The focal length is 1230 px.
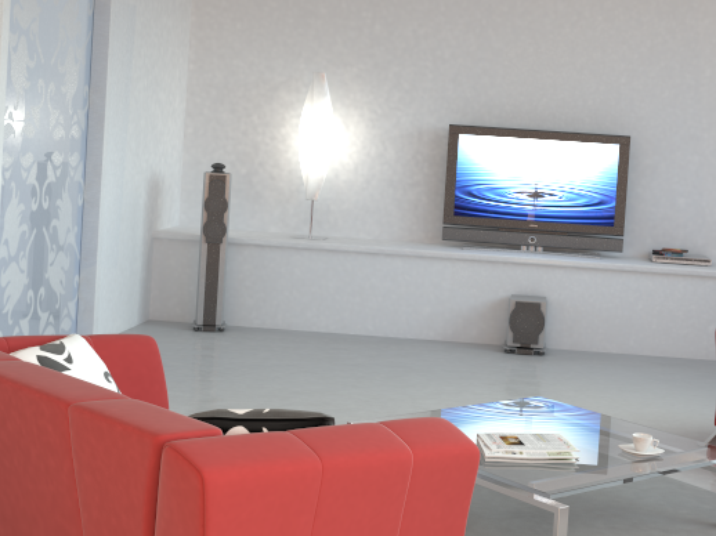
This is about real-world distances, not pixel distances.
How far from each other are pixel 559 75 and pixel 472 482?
6.24 metres

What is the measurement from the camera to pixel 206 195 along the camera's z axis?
28.6 feet

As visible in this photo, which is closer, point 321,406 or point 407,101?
point 321,406

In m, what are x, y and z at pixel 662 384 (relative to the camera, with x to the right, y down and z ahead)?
(1.92, 0.74, 7.64)

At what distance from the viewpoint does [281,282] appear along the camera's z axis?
9.04 meters

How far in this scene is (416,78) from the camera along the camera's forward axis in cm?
934

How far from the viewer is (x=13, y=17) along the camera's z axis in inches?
264

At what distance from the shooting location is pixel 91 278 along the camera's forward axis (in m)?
8.00

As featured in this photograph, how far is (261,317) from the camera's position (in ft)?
29.8

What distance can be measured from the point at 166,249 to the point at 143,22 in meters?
1.67

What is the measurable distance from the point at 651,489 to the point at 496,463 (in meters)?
1.09

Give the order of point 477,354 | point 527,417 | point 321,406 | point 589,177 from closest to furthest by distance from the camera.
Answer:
point 527,417 < point 321,406 < point 477,354 < point 589,177

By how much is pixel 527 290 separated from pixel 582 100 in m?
1.57

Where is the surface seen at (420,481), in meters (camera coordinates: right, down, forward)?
(0.17, 0.56, 3.26)

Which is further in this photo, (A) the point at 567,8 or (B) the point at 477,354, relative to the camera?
(A) the point at 567,8

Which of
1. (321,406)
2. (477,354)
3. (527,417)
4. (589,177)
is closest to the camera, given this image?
(527,417)

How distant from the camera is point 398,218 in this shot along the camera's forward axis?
31.1 feet

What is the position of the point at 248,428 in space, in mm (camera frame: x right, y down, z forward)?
(-280, 414, 3265)

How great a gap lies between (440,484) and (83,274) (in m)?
5.11

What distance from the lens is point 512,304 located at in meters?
8.48

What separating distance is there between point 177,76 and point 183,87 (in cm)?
18

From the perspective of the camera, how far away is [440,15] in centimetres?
927
